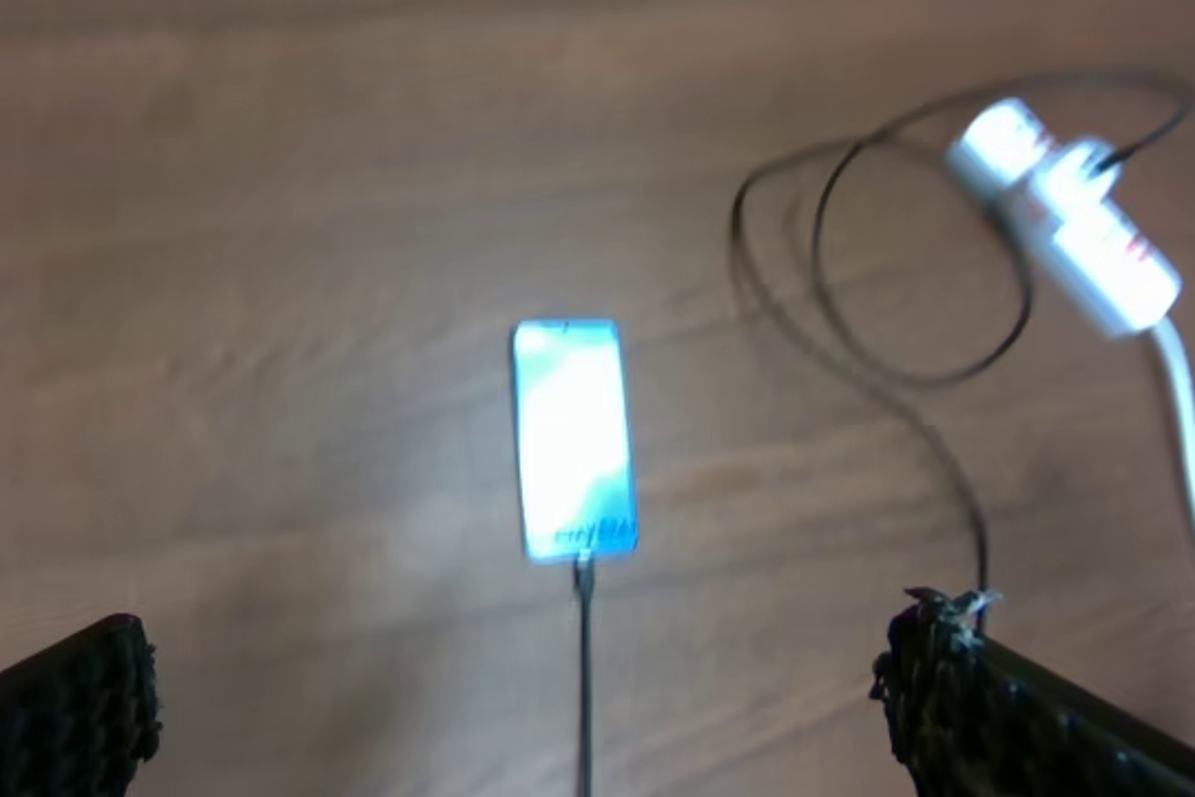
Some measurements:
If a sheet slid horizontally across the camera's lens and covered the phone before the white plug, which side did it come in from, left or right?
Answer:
left
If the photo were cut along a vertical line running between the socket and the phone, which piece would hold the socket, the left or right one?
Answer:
right
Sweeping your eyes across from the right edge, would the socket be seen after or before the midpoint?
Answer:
before
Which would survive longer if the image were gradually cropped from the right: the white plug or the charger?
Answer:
the charger
